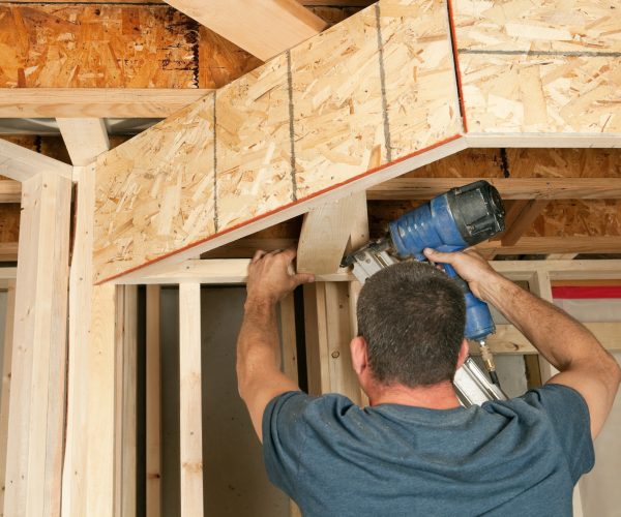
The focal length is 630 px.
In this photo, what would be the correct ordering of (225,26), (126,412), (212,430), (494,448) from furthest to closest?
(212,430), (126,412), (225,26), (494,448)

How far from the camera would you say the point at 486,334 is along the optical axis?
1.57 meters

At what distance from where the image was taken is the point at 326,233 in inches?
59.8

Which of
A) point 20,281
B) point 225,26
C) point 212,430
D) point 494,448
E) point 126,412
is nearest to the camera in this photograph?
point 494,448

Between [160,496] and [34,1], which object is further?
[160,496]

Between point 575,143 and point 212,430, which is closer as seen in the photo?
point 575,143

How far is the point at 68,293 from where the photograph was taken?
174 centimetres

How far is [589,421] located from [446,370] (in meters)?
0.30

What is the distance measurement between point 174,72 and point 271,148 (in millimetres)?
388

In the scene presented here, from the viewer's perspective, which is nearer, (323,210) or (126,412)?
(323,210)

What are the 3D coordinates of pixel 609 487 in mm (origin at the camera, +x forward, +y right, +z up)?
(3248, 1538, -1180)

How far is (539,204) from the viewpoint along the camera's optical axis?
2.44 m

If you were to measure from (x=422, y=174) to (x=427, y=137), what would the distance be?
3.58 feet

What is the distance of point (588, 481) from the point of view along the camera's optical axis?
3.25 m

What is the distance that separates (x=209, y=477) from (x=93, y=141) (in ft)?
7.41

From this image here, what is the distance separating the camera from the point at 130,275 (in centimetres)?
167

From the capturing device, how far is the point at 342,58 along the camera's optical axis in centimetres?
132

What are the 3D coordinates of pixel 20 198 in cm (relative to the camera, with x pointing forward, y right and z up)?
(221, -102, 21)

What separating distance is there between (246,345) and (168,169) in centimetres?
51

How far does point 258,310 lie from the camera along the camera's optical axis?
158cm

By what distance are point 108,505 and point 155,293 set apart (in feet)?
4.89

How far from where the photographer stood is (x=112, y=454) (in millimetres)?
1663

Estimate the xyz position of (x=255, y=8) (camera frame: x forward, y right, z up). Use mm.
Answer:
(1307, -115, 518)
